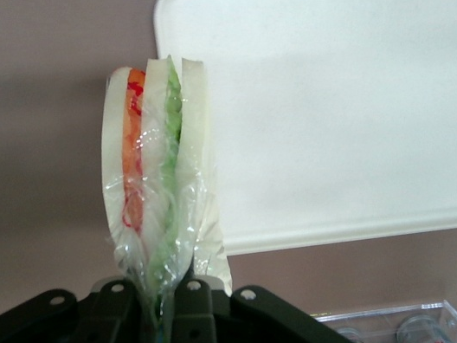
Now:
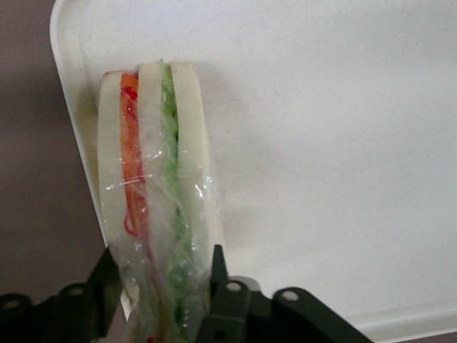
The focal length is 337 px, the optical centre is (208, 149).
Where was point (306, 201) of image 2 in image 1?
[303, 135]
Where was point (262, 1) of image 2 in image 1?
[282, 1]
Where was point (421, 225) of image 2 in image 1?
[378, 158]
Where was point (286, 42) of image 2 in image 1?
[295, 28]
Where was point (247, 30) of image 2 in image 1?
[271, 19]
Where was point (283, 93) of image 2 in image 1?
[292, 61]
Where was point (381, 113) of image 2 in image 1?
[354, 78]
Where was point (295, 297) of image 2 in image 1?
on the gripper
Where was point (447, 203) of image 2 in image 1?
[397, 143]
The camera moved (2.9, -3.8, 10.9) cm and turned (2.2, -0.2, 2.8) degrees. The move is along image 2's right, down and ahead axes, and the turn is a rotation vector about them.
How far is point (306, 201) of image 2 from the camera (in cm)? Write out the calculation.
In image 1: (303, 135)
Lens distortion: small
Corrected for the turn = (303, 135) rotated by (-2.2, 0.2, -2.8) degrees = (304, 143)
Disparity in y = 143 - 201 = -58 px
Pixels from centre = 143 - 149 = -6 px
Depth = (focal length * move down - pixels from centre * move ahead) / disparity = (337 * (-3.8) - (-6) * 10.9) / (-58) = (-1280.6 - (-65.4)) / (-58) = -1215.2 / (-58) = 21.0 cm
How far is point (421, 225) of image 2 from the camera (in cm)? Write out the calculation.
In image 1: (378, 158)
Lens distortion: small
Corrected for the turn = (378, 158) rotated by (-2.2, 0.2, -2.8) degrees = (380, 163)
Disparity in y = 163 - 225 = -62 px
Pixels from centre = 163 - 149 = 14 px
Depth = (focal length * move down - pixels from centre * move ahead) / disparity = (337 * (-3.8) - 14 * 10.9) / (-62) = (-1280.6 - 152.6) / (-62) = -1433.2 / (-62) = 23.1 cm
